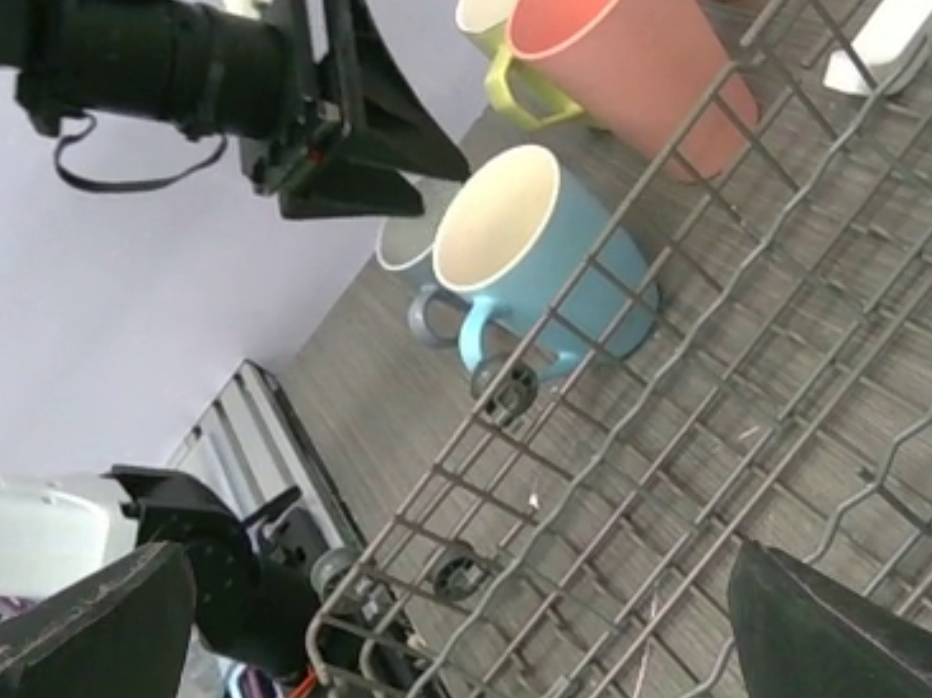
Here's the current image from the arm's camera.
the glossy blue mug at 546,210 side-to-side offset from the gripper axis: right by 39 millimeters
lens-to-glossy blue mug at 546,210 distance: 508 millimeters
